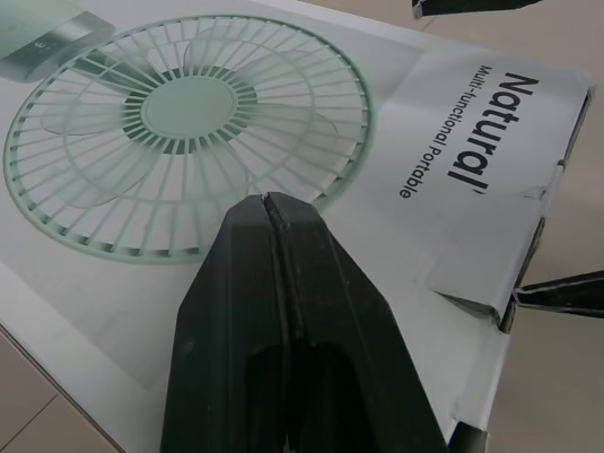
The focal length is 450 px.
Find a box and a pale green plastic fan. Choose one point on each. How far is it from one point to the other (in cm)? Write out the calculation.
Box: pixel (81, 113), depth ≈ 14.0 cm
Pale green plastic fan: pixel (184, 116), depth ≈ 13.7 cm
Difference across the image ≈ 3.3 cm
Depth difference = 14.0 − 13.7 = 0.3 cm
Distance = √(difference across the image² + depth difference²) = √(3.3² + 0.3²) = 3.3 cm
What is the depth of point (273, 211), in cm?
9.3
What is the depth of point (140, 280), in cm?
10.0
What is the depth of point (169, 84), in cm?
14.7
